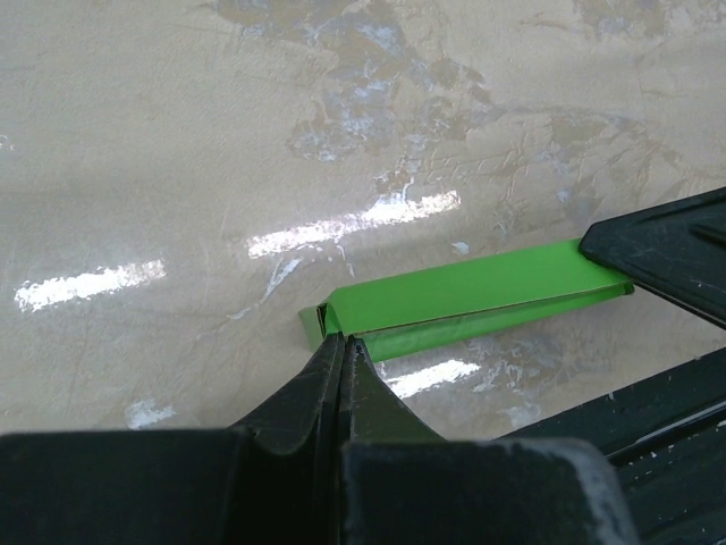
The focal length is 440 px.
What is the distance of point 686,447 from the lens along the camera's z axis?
10.58 inches

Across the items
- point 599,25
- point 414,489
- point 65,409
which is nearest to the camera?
point 414,489

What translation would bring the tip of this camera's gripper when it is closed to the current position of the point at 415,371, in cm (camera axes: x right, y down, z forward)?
(3.3, 2.7, 9.1)

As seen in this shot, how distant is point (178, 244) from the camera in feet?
0.719

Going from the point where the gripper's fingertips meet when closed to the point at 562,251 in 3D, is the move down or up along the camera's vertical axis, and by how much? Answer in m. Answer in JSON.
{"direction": "up", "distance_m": 0.034}

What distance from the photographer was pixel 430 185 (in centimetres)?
25.2

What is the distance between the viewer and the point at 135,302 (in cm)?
21.2

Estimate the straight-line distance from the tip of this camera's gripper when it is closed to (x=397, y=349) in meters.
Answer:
0.018

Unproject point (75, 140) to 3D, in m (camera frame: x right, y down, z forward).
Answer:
(-0.144, -0.066, 0.213)

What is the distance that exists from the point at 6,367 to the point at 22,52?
0.150m

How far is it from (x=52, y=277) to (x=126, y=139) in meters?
0.075

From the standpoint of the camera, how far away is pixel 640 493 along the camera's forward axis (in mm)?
257

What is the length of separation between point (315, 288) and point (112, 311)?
0.320ft

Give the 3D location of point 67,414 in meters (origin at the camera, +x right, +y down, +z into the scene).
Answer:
(-0.139, 0.064, 0.201)

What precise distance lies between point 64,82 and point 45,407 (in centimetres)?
15.6

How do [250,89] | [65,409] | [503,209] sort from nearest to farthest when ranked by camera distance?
[65,409], [250,89], [503,209]

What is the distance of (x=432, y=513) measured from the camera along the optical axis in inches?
1.19

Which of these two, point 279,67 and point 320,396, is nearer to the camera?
point 320,396

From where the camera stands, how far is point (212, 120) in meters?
0.229

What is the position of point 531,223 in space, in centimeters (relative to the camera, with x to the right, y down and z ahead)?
(9.7, -3.2, 26.4)

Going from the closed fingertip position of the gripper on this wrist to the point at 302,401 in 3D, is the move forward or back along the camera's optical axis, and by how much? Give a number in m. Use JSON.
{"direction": "back", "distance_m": 0.057}

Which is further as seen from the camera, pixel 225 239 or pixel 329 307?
pixel 225 239

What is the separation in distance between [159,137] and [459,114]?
0.167 metres

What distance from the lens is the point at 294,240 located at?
0.761 feet

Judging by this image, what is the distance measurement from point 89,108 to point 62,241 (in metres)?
0.067

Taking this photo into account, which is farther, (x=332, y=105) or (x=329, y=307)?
(x=332, y=105)

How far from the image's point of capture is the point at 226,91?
0.761 ft
